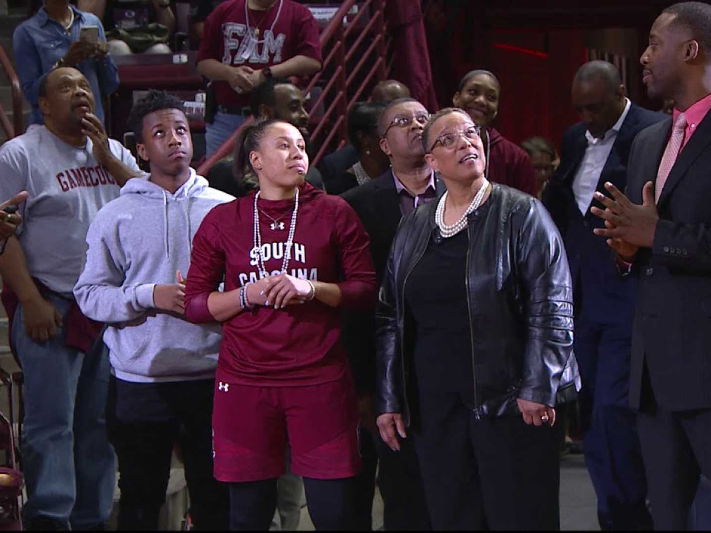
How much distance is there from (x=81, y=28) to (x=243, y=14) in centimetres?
92

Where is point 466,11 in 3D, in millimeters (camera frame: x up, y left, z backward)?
(2227, -966, -10446)

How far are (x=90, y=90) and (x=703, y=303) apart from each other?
2.93 meters

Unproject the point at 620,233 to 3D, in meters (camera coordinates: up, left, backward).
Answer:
(0.10, -0.79, -3.56)

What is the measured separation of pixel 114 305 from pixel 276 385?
0.80m

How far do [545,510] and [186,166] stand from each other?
1.92 meters

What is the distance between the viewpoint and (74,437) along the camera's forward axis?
5022mm

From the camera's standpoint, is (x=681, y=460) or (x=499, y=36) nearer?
(x=681, y=460)

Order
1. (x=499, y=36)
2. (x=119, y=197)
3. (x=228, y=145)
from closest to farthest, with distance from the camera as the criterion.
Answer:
(x=119, y=197) → (x=228, y=145) → (x=499, y=36)

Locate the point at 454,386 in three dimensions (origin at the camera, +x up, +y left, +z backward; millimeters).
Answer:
(-391, -323, -3916)

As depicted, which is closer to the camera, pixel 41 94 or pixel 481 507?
pixel 481 507

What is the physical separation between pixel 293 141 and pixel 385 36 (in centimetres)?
425

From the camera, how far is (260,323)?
4057 millimetres

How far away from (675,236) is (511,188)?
2.53 feet

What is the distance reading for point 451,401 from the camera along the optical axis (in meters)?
3.94

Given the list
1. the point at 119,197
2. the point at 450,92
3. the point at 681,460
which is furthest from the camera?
the point at 450,92

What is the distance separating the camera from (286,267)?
161 inches

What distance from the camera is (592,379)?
5.35 m

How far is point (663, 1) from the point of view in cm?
1077

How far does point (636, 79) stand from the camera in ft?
42.9

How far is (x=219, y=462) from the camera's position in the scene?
4080 millimetres

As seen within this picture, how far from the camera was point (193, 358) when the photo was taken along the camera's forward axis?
447 cm

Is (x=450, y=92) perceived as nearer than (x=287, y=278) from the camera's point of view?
No
